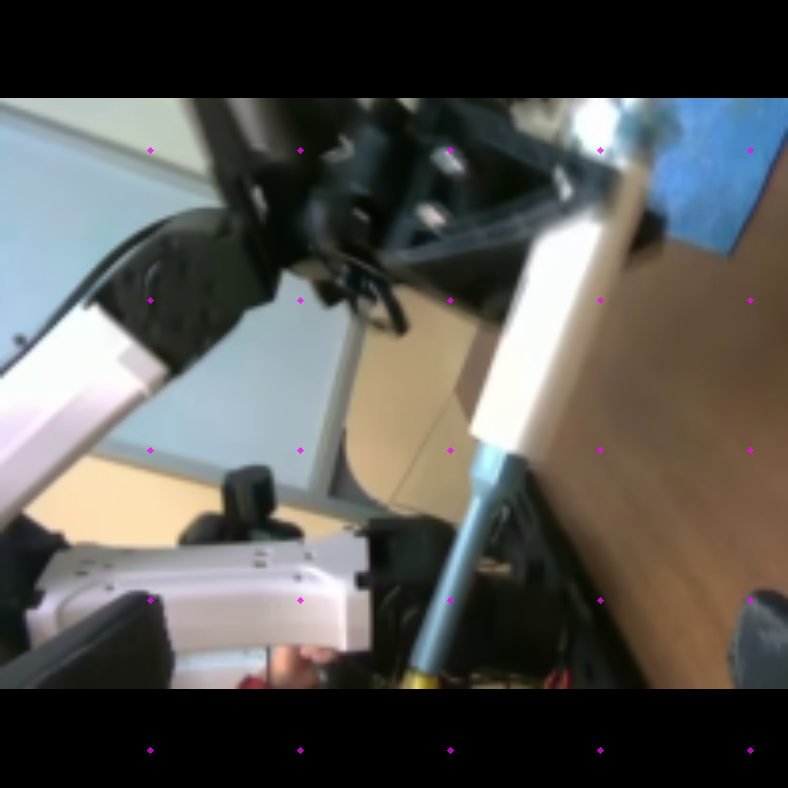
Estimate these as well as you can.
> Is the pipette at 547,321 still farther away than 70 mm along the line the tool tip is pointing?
Yes
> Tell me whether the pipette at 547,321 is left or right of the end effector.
Right
